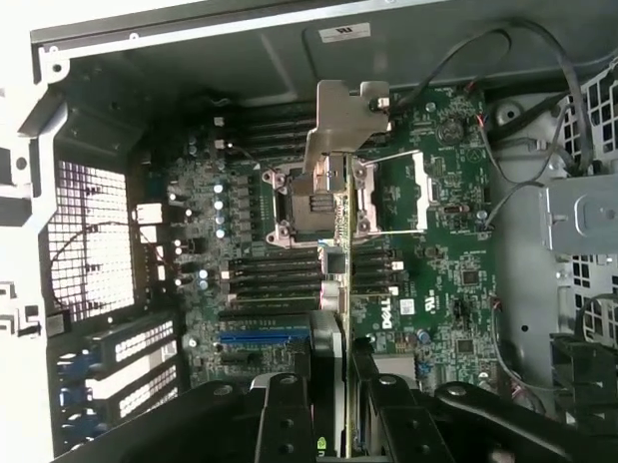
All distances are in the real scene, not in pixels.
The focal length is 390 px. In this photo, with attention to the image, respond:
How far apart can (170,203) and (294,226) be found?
11.9 cm

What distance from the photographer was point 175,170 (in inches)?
14.58

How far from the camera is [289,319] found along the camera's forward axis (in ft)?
1.153

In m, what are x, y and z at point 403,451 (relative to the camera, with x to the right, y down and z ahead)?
(0.018, 0.042, 0.073)

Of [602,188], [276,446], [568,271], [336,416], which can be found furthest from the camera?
[568,271]

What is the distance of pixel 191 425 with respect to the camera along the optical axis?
86 millimetres

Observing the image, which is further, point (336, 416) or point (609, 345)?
point (609, 345)

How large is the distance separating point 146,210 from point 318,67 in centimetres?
18.9

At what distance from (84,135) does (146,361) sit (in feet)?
0.586

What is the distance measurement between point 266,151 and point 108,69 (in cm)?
13.9

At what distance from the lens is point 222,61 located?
10.55 inches

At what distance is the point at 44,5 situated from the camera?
225 mm

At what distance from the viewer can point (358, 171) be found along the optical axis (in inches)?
13.34

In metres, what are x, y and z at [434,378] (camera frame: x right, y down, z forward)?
(0.108, 0.126, 0.335)

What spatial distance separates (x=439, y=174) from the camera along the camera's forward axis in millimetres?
334

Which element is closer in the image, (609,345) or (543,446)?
(543,446)

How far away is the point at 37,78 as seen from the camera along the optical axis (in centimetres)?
22.4
